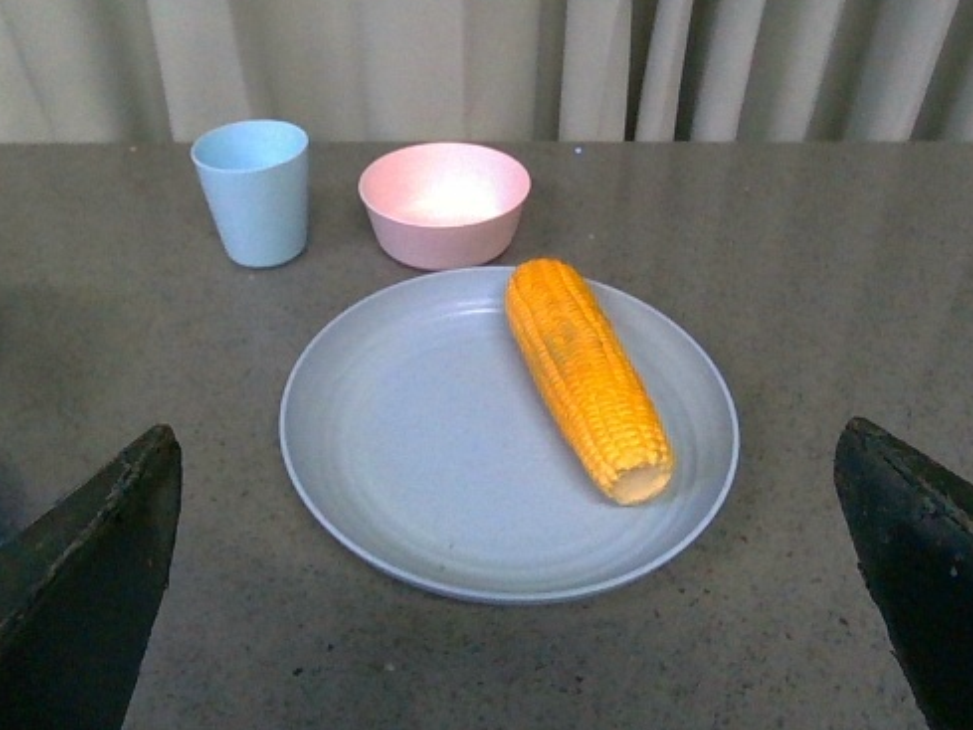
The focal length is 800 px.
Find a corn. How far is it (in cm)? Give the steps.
Pixel: (587, 380)
Edge pixels: (545, 403), (628, 359)
Apparent size = sqrt((628 - 545)**2 + (403 - 359)**2) = 94 px
Physical size ~ 4.7 cm
Depth = focal length * physical size / apparent size = 800 * 4.7 / 94 = 40.0 cm
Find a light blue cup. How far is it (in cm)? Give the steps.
Pixel: (255, 235)
Edge pixels: (249, 120), (249, 265)
Apparent size = 265 - 120 = 145 px
Physical size ~ 10.2 cm
Depth = focal length * physical size / apparent size = 800 * 10.2 / 145 = 56.3 cm
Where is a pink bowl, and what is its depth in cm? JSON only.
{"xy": [442, 201], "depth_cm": 60.7}
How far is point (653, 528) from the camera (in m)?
0.356
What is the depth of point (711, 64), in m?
0.681
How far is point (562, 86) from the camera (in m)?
0.704
